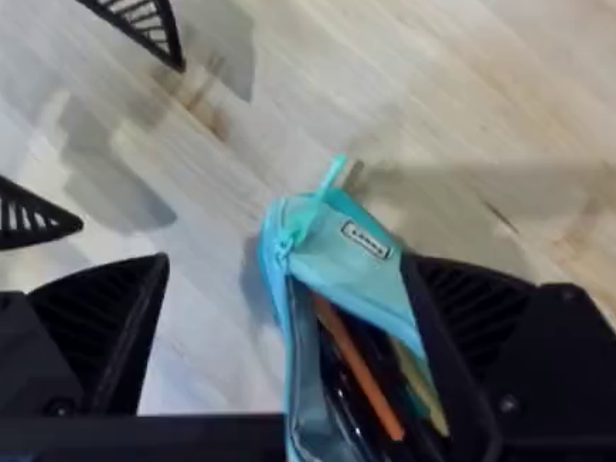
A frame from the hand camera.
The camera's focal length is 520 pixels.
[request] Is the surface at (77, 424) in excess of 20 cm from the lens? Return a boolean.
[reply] False
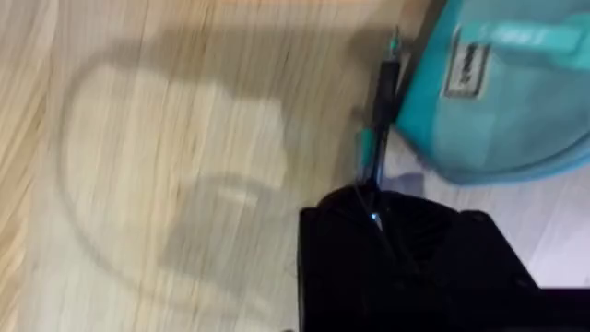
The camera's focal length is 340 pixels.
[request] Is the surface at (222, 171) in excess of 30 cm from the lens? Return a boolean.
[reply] False
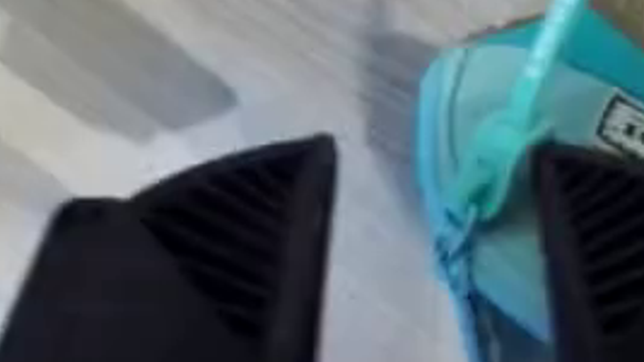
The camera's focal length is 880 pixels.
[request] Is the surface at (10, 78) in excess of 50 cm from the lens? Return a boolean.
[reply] False
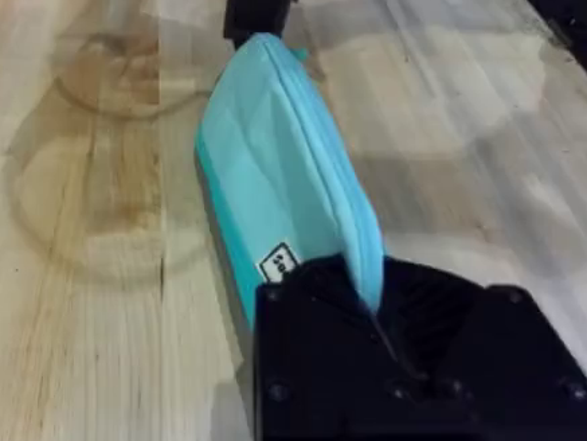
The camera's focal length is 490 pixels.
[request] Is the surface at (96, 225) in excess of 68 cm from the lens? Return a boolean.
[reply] False
